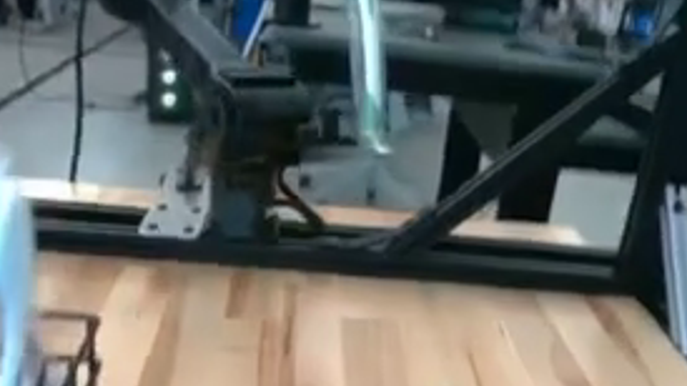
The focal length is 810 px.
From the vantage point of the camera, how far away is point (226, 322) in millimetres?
602

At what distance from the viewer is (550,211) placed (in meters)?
1.109

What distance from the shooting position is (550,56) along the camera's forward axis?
1.121m

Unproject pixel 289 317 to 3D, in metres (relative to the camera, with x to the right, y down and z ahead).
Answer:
(-0.041, 0.096, 0.622)

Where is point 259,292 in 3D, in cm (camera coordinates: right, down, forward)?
(-6.7, 8.1, 65.5)

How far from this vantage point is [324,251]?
705 millimetres

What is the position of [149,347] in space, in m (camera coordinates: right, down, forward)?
(-0.132, 0.106, 0.554)

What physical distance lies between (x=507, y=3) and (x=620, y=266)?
622 millimetres

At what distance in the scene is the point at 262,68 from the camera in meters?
0.661

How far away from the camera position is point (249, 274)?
2.246 ft

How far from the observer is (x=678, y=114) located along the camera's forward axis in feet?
2.230

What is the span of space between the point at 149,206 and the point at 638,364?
1.495ft

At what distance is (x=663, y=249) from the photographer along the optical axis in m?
0.692

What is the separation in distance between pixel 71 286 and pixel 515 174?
37.0 cm

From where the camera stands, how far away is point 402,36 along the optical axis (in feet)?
3.670

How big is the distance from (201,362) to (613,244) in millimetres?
467

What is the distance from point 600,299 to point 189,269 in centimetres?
36.4
